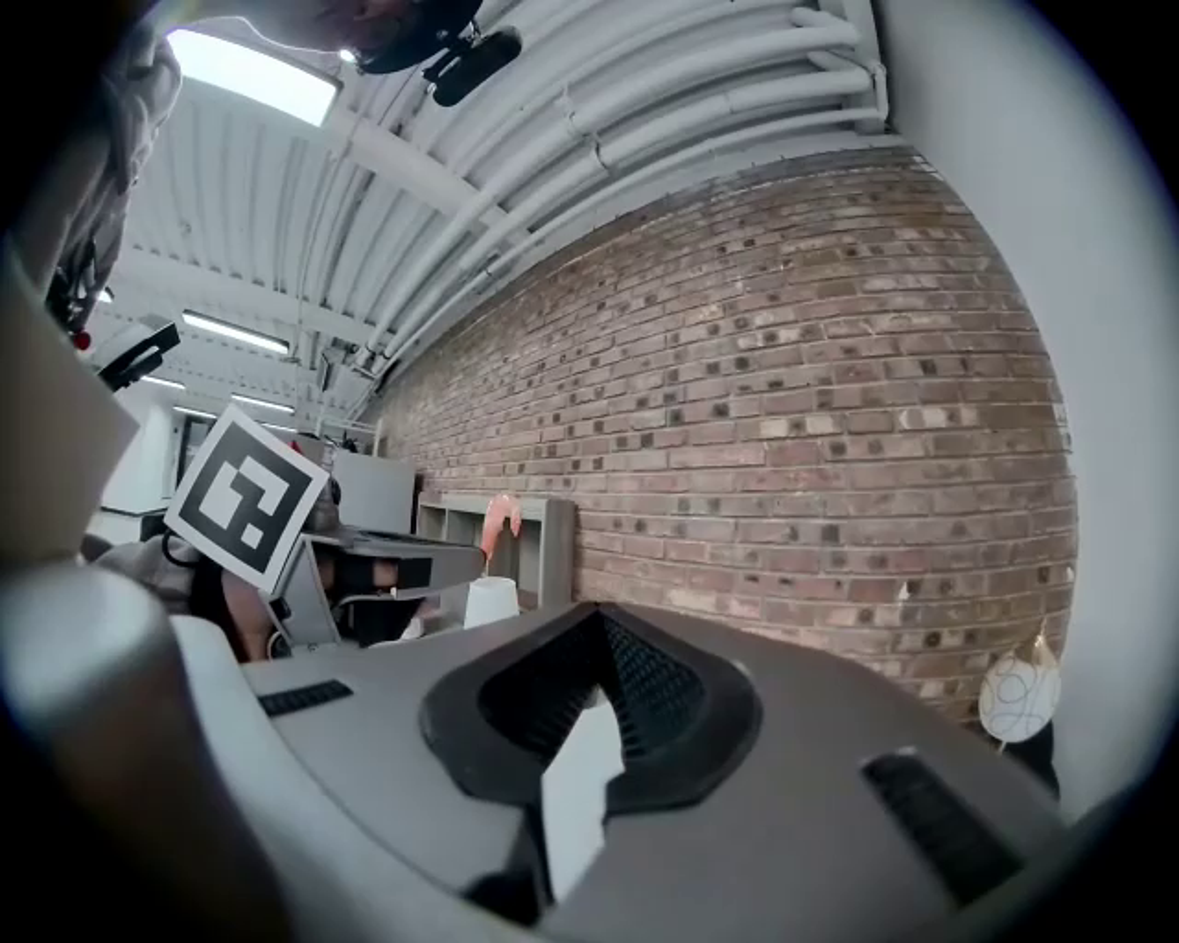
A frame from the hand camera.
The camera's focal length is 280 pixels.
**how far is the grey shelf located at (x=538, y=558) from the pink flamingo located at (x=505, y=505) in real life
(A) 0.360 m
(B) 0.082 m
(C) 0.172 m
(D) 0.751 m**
D

